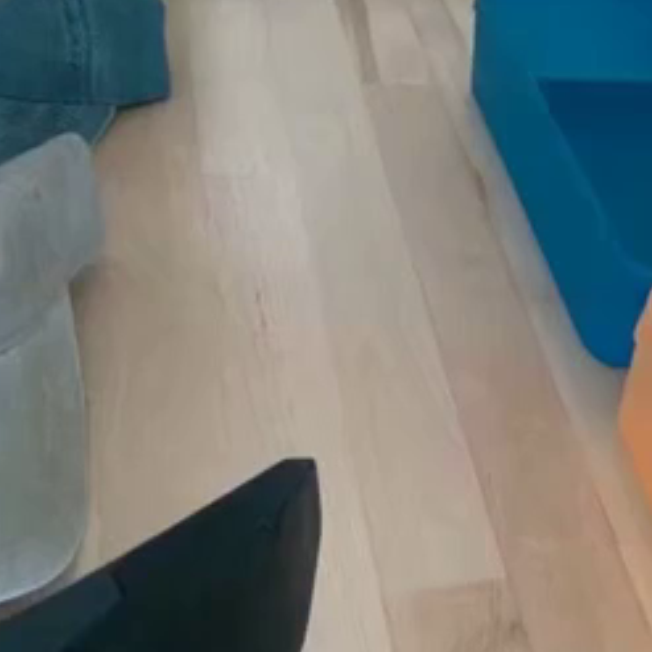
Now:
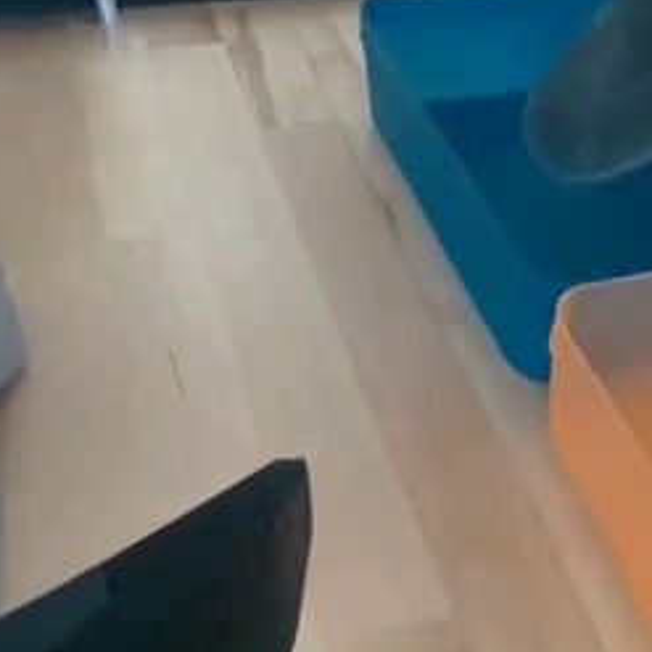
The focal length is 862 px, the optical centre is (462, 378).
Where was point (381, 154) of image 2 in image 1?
[477, 125]
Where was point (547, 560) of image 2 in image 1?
[604, 543]
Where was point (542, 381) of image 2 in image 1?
[619, 368]
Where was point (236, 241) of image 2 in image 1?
[328, 190]
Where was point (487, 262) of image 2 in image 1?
[578, 243]
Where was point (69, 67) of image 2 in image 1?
out of view
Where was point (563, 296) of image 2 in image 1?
out of view
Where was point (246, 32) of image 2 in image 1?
out of view
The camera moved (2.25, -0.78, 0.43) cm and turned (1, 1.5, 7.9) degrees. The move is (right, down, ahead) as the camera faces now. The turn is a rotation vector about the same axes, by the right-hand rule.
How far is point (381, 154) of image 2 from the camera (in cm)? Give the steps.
Match in image 1: (477, 125)
Lens distortion: small
Corrected for the turn = (477, 125) rotated by (-1, -1.5, -7.9) degrees = (421, 143)
Parallax in x = 421 - 381 = 40 px
Pixels from centre = 421 - 462 = -41 px
Depth = (focal length * move right - pixels from centre * move ahead) / parallax = (862 * 2.25 - (-41) * 0.43) / 40 = (1939.5 - (-17.63)) / 40 = 1957.13 / 40 = 48.9 cm
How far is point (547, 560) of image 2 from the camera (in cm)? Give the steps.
Match in image 1: (604, 543)
Lens distortion: small
Corrected for the turn = (604, 543) rotated by (-1, -1.5, -7.9) degrees = (604, 538)
Parallax in x = 604 - 547 = 57 px
Pixels from centre = 604 - 462 = 142 px
Depth = (focal length * move right - pixels from centre * move ahead) / parallax = (862 * 2.25 - 142 * 0.43) / 57 = (1939.5 - 61.06) / 57 = 1878.44 / 57 = 33.0 cm
